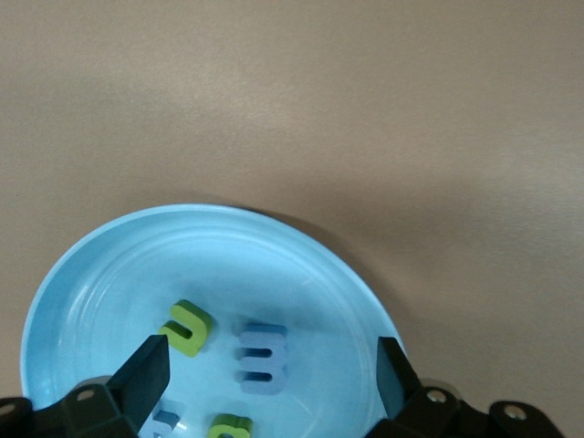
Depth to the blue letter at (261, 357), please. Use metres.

Its depth is about 0.185 metres.

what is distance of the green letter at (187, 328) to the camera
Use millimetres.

Somewhere near 193 millimetres.

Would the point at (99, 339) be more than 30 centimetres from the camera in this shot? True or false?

False.

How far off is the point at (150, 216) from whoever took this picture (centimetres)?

Maybe 16.1 centimetres.

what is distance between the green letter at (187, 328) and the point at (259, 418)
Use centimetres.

roughly 6.6 centimetres

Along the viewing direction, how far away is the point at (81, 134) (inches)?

That's 7.3 inches.

